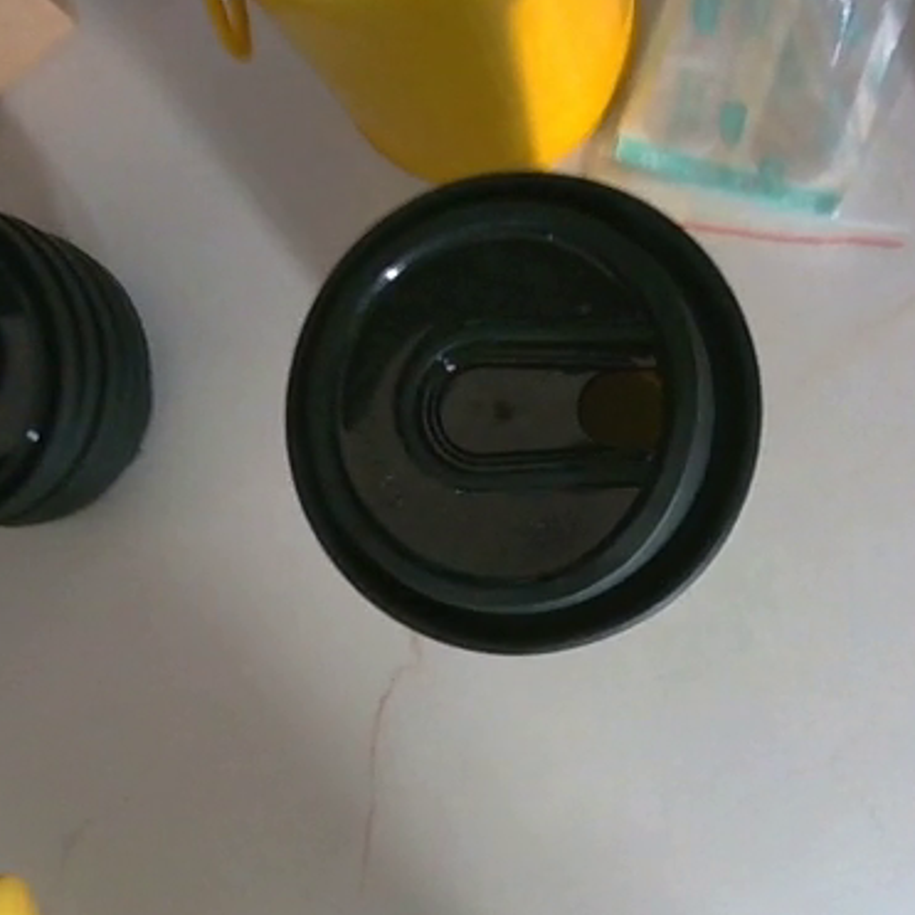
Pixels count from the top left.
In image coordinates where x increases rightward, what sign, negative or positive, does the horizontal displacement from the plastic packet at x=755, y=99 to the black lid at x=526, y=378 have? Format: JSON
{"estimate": "negative"}
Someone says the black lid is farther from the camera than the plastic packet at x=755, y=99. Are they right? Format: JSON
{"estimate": "no"}
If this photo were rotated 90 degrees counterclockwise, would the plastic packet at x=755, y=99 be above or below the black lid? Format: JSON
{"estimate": "above"}
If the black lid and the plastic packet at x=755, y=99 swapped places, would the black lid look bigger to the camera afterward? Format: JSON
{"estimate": "no"}
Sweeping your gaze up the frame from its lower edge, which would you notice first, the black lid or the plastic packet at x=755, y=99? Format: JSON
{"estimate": "the black lid"}
